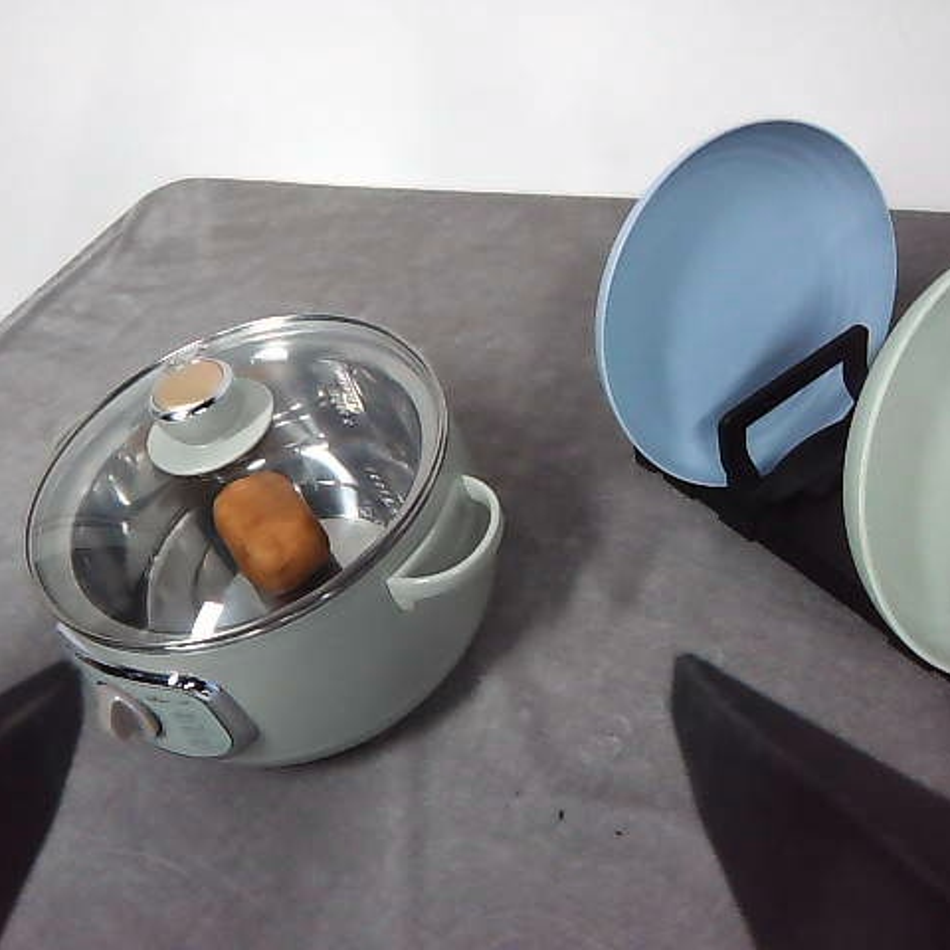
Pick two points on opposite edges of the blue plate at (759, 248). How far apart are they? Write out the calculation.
True span ≈ 19.4 cm
Edge pixels: (609, 403), (869, 174)
Apparent span = √((869 - 609)² + (403 - 174)²) = 346 px
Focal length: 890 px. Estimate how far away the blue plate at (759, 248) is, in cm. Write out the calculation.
Depth = focal length × true span / apparent span = 890 × 19.4 / 346 = 49.9 cm
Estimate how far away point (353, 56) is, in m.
0.843
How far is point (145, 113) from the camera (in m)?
1.053
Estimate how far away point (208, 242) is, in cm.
96.5
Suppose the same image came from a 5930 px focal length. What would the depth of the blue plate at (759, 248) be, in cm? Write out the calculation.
Depth = focal length × true span / apparent span = 5930 × 19.4 / 346 = 332.5 cm
